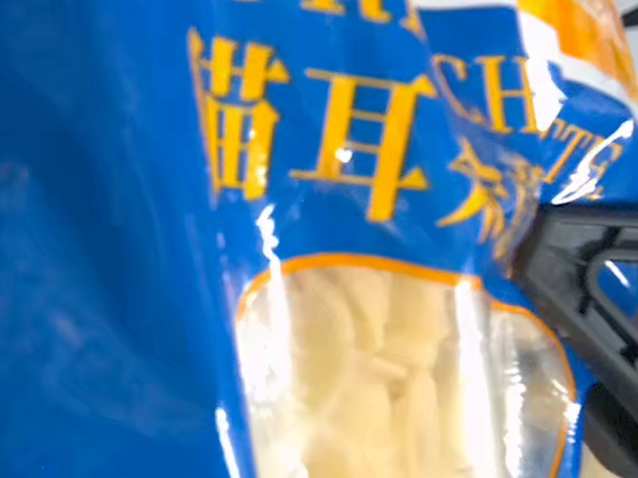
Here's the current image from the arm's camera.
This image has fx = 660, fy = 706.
Query: I need to know which is nearer the camera, the point at (199, 137) or the point at (548, 477). Answer in a sentence.
Result: Of the point at (199, 137) and the point at (548, 477), the shallower in depth is the point at (199, 137).
Query: The point at (97, 118) — depth? Answer in a sentence.
Result: The camera's distance to the point at (97, 118) comes out to 7.1 centimetres.
Query: Is the point at (315, 191) less than 20 centimetres out from the lens? Return a boolean.
Result: true
Query: Which is nearer to us in this shot, the point at (292, 116) or the point at (613, 182)? Answer in a sentence.
Result: Between the point at (613, 182) and the point at (292, 116), the nearer to the camera turns out to be the point at (292, 116).
Query: Looking at this photo, what's the depth of the point at (595, 359)? Answer in a sentence.
Result: The estimated depth of the point at (595, 359) from the camera is 15.5 centimetres.
Query: Determine the distance from the point at (315, 191) to the point at (292, 116). Answer in a sentence.
Result: The distance separating the point at (315, 191) and the point at (292, 116) is roughly 1.2 centimetres.
